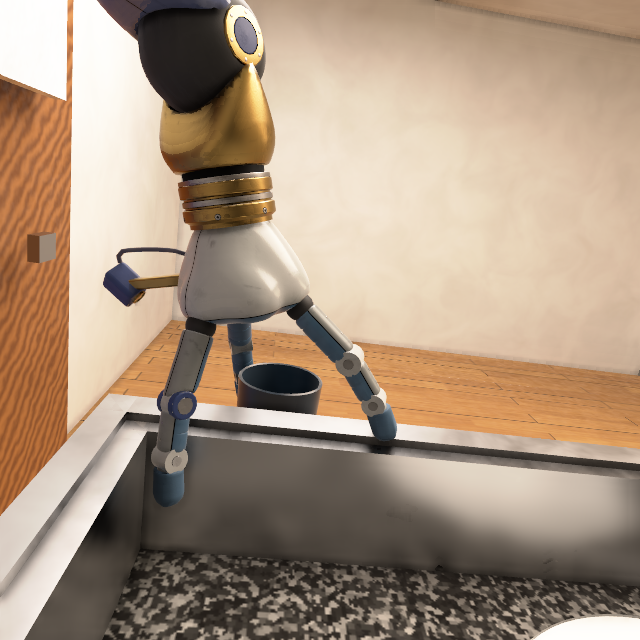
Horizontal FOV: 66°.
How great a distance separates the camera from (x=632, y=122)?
3799mm

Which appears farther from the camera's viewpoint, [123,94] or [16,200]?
[123,94]

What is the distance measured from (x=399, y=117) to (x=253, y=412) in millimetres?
3756

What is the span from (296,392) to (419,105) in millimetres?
3734

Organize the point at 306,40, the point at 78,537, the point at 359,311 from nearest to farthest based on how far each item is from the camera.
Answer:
the point at 78,537 < the point at 306,40 < the point at 359,311

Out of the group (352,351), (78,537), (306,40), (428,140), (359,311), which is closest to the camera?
(78,537)

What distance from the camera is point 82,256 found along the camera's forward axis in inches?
80.55

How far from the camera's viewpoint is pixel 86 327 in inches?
86.05

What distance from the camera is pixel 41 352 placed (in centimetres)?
154.6

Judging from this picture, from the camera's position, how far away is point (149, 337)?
3.335 meters

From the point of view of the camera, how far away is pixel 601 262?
407.6 centimetres

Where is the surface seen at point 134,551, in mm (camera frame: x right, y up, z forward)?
(-122, -152, 322)

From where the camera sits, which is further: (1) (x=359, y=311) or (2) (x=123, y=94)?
(1) (x=359, y=311)

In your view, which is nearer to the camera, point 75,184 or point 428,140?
point 75,184

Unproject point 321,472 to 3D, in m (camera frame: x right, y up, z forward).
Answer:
(0.001, -0.103, 0.331)

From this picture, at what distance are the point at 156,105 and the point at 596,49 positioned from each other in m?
3.217

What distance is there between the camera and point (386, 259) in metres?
3.961

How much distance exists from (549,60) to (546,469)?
13.734ft

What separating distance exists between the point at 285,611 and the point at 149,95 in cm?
291.4

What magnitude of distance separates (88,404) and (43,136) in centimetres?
135.3

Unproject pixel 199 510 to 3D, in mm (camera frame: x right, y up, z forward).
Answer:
(-82, -130, 333)

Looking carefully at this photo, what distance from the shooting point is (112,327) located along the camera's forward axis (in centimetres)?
254.0

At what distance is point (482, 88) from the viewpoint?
367.0 cm
